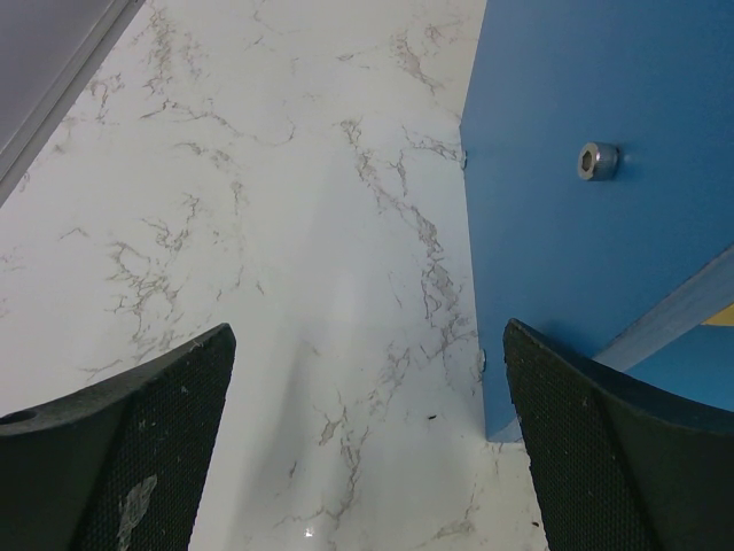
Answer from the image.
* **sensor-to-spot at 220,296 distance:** 0.236 meters.
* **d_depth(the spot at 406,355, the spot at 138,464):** 0.130 meters.
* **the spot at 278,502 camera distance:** 0.188 meters.
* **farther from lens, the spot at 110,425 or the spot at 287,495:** The spot at 287,495.
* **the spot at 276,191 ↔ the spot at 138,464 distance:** 0.201 meters.
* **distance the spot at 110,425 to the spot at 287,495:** 0.127 meters.
